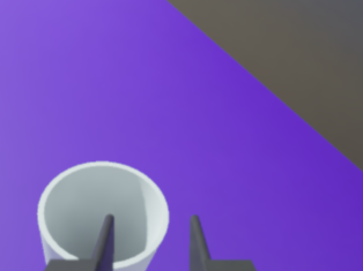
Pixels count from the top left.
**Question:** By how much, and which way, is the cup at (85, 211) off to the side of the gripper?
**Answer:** My estimate is 4.6 centimeters to the left.

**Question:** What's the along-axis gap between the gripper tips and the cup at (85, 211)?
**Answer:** 12.0 centimeters.

